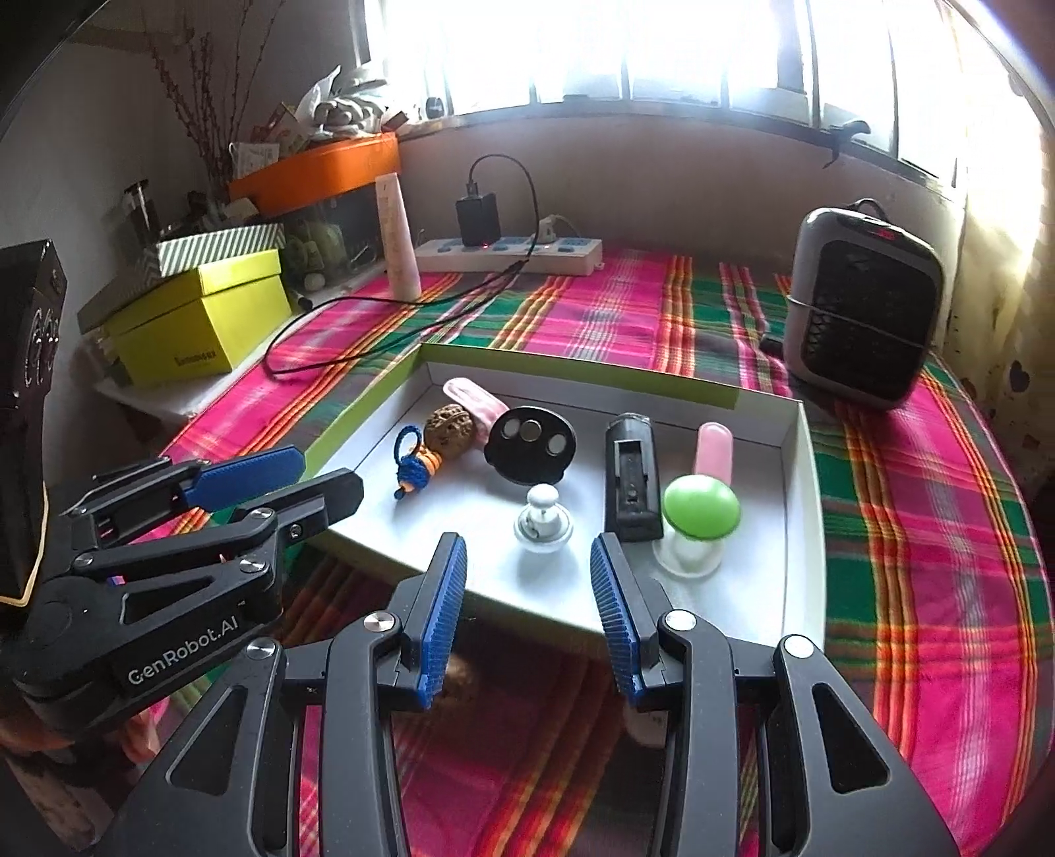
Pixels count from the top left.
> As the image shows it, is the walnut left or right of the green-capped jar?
left
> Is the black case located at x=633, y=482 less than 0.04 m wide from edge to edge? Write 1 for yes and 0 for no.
1
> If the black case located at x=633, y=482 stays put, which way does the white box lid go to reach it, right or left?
left
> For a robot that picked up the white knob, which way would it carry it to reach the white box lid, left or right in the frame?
right
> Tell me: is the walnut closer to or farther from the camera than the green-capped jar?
farther
